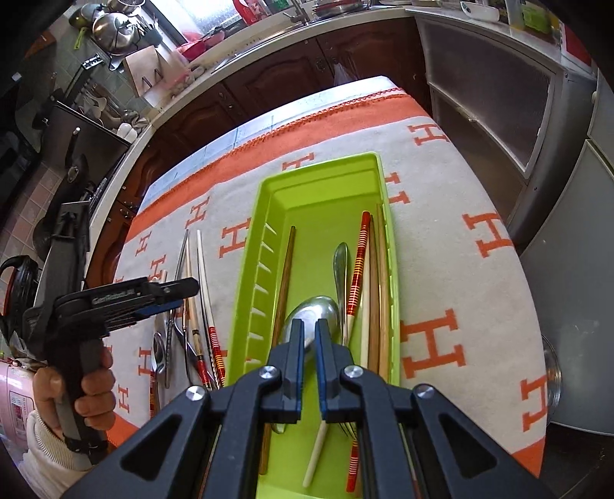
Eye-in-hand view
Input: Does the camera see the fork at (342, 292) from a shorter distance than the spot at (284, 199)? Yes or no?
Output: yes
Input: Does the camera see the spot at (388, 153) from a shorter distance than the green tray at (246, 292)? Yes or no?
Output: no
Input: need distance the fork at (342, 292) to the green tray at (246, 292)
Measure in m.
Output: roughly 0.076 m
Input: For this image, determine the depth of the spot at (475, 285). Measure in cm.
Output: roughly 14.9 cm
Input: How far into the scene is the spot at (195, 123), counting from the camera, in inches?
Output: roughly 29.1 in
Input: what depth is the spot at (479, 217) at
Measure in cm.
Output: roughly 16.7 cm
